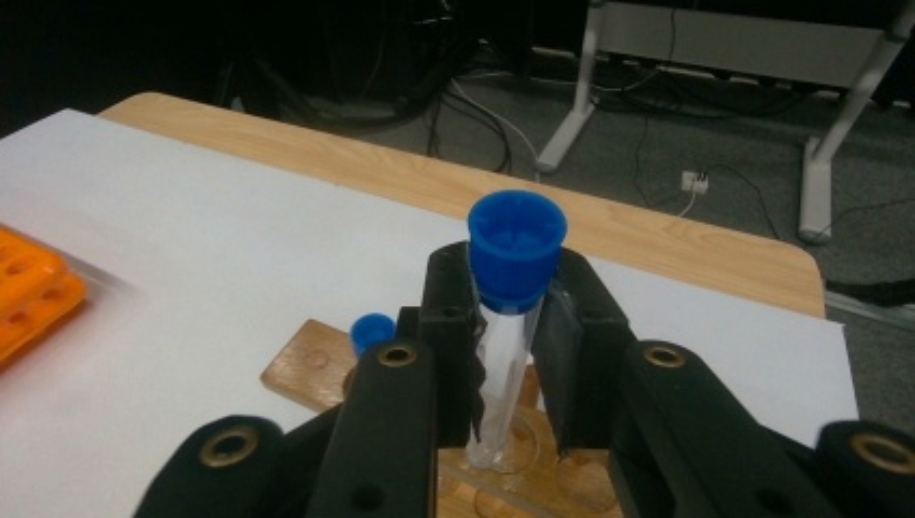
range to the blue cap near (516, 221): 7.9 cm
grip width for the blue cap near (516, 221): 1.4 cm
the blue cap near (516, 221) length: 2.1 cm
